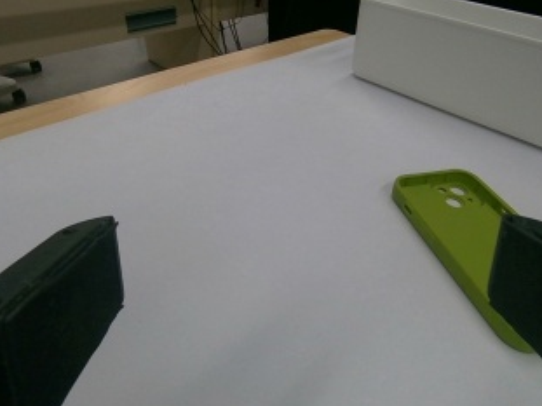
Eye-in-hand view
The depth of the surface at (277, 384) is 19 cm.
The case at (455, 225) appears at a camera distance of 28 cm.
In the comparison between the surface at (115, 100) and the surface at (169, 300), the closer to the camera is the surface at (169, 300).
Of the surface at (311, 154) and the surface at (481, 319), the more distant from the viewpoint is the surface at (311, 154).
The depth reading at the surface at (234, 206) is 29 cm.
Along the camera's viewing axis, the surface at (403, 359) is 20 cm out.
